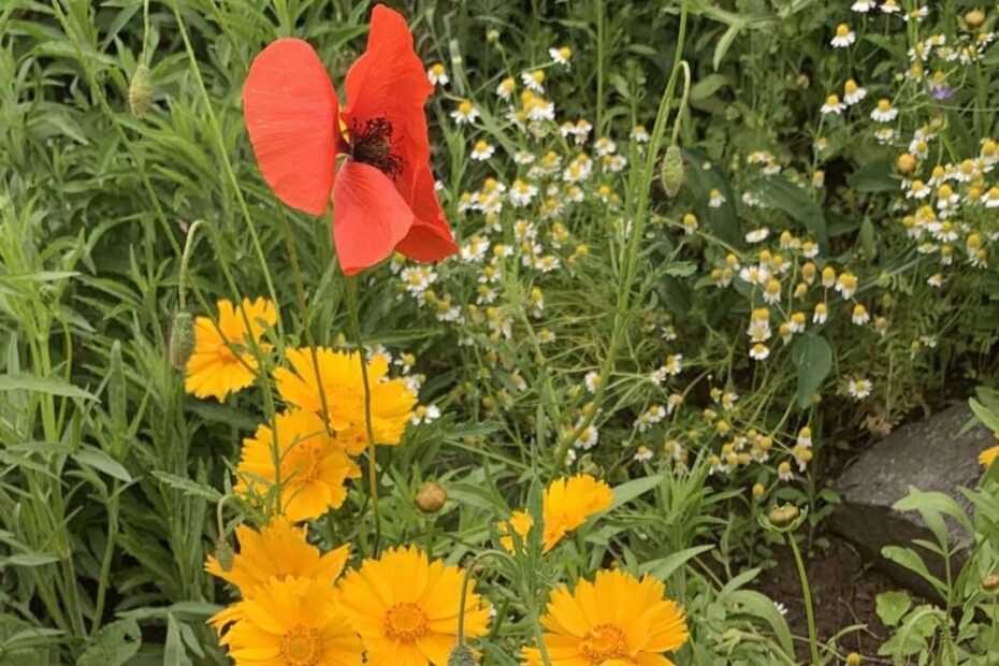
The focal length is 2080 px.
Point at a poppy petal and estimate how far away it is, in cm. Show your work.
Pixel: (292, 124)
Edge pixels: (279, 40), (307, 212)
Span in pixels = sqrt((307 - 279)^2 + (212 - 40)^2) = 174 px
Real span: about 6.0 cm
Distance = focal length * real span / span in pixels = 2080 * 6.0 / 174 = 71.7 cm
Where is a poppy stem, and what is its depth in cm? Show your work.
Pixel: (366, 408)
Edge pixels: (351, 277), (377, 554)
Span in pixels = sqrt((377 - 351)^2 + (554 - 277)^2) = 278 px
Real span: about 10.0 cm
Distance = focal length * real span / span in pixels = 2080 * 10.0 / 278 = 74.8 cm
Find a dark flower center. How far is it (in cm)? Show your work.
Pixel: (376, 146)
Edge pixels: (364, 122), (394, 177)
Span in pixels = sqrt((394 - 364)^2 + (177 - 122)^2) = 63 px
Real span: about 2.3 cm
Distance = focal length * real span / span in pixels = 2080 * 2.3 / 63 = 75.9 cm
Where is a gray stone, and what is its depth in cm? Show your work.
Pixel: (893, 481)
Edge pixels: (863, 552), (968, 408)
Span in pixels = sqrt((968 - 863)^2 + (552 - 408)^2) = 178 px
Real span: about 10.3 cm
Distance = focal length * real span / span in pixels = 2080 * 10.3 / 178 = 120.4 cm
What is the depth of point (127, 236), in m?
1.13
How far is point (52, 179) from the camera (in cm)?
111.8
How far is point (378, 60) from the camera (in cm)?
75.1
